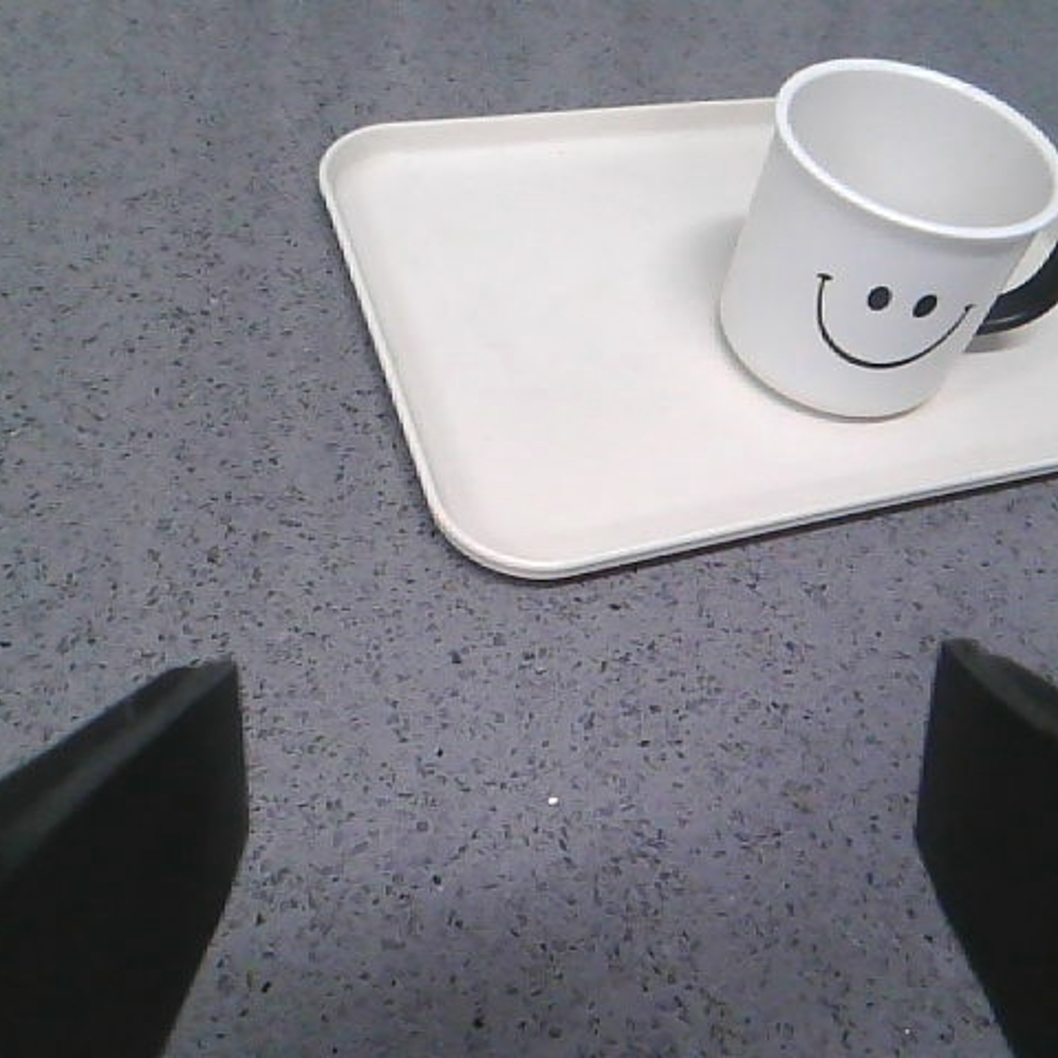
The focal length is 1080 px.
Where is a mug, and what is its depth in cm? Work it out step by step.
Position in the image: (909, 188)
Edges: (866, 417), (961, 82)
Apparent span = sqrt((961 - 866)^2 + (417 - 82)^2) = 348 px
Real span: about 11.3 cm
Distance = focal length * real span / apparent span = 1080 * 11.3 / 348 = 35.1 cm
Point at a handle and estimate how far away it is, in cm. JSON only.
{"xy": [1037, 296], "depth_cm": 38.7}
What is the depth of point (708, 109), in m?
0.47
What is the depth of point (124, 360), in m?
0.35
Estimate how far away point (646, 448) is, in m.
0.36
